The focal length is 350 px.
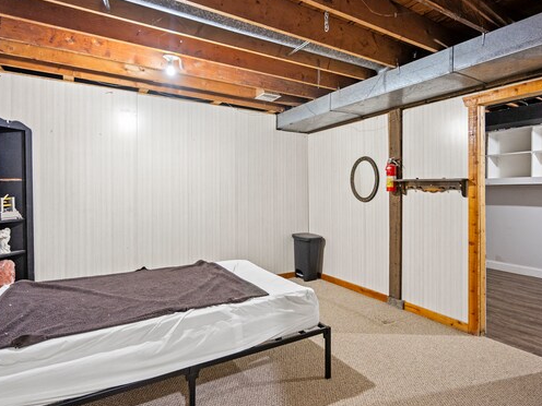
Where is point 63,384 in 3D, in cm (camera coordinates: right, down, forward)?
(-106, 94, 187)

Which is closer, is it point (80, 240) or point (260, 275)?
point (260, 275)

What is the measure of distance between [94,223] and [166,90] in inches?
70.5

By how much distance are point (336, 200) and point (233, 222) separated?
60.5 inches

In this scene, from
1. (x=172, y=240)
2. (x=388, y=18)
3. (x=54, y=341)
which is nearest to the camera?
(x=54, y=341)

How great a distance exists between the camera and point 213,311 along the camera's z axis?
227 centimetres

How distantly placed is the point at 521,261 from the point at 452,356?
365 centimetres

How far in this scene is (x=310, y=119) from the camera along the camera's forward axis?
4.67 metres

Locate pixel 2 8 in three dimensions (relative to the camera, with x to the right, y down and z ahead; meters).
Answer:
(-1.87, -1.37, 2.63)

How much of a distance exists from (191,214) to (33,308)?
2426mm

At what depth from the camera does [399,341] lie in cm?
310

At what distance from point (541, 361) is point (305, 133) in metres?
4.20

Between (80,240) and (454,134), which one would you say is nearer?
(454,134)

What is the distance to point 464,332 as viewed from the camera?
3.22 meters

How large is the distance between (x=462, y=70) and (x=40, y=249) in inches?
177

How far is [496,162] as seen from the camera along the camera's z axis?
5.62 metres

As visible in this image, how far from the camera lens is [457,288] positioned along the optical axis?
3.32m

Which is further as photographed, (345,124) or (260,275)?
(345,124)

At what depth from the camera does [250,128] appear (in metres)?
5.17

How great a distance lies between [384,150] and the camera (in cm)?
421

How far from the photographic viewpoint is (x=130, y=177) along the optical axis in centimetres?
436

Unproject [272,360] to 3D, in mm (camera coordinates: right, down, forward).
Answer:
(21, 1295, 2821)

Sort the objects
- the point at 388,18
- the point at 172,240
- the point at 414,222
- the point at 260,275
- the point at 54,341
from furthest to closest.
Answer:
the point at 172,240 > the point at 414,222 > the point at 260,275 > the point at 388,18 > the point at 54,341
